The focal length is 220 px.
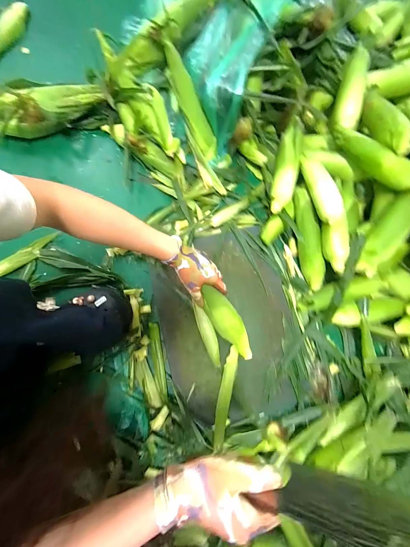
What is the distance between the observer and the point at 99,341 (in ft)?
1.676

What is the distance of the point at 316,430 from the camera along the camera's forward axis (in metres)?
0.477

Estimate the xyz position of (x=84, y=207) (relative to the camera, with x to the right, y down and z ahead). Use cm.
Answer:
(-17.5, -9.6, 32.5)

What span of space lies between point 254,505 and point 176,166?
630 mm

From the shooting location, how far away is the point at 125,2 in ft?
2.758

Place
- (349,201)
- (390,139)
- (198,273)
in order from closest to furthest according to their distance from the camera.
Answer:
(198,273), (390,139), (349,201)

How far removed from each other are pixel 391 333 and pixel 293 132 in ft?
1.781

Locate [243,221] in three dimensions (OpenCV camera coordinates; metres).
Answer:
(0.101, -0.136, 0.577)

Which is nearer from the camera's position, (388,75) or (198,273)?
(198,273)

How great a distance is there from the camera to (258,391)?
0.488 metres

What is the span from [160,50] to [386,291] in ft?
2.577

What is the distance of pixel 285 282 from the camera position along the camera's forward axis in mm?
552

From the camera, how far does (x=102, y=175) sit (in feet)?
2.024

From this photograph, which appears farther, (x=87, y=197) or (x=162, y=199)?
(x=162, y=199)

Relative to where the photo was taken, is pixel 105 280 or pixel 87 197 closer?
pixel 87 197

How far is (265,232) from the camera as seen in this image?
1.819ft

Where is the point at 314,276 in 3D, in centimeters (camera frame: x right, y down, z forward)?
(26.9, 0.7, 54.5)

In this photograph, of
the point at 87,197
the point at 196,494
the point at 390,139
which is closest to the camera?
the point at 196,494

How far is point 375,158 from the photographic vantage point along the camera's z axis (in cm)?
45.8

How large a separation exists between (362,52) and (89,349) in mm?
940

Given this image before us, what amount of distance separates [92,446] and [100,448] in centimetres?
1.8

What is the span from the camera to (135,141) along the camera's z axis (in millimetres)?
535

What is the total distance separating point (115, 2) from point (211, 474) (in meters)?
1.447
